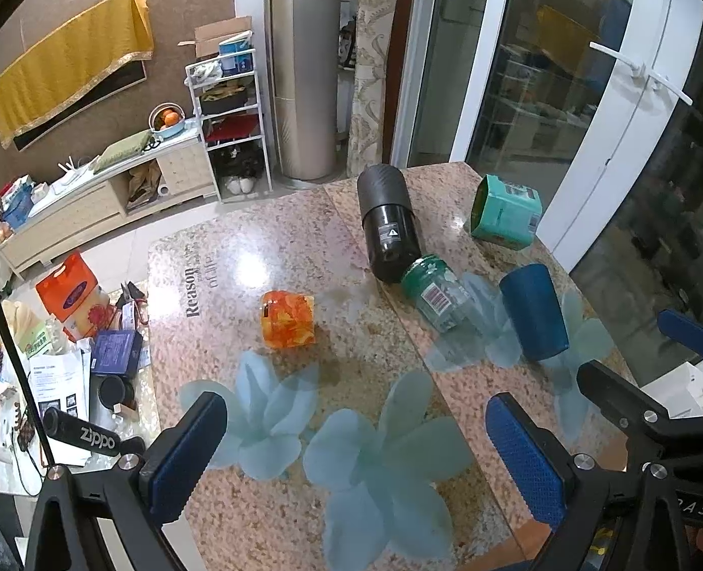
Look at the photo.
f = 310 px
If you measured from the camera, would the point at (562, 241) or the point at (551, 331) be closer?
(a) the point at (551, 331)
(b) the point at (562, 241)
(a)
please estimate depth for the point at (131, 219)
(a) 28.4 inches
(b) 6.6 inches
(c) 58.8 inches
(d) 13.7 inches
(c)
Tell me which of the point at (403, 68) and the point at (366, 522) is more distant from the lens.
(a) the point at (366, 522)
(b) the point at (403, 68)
(b)
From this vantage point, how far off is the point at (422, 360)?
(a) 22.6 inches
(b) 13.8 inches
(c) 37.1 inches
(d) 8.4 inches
(b)
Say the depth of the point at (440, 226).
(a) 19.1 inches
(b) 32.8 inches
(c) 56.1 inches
(a)
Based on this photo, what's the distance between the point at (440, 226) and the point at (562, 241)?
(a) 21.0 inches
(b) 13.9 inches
(a)
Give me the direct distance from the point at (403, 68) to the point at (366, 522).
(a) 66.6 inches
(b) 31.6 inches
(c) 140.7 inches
(a)
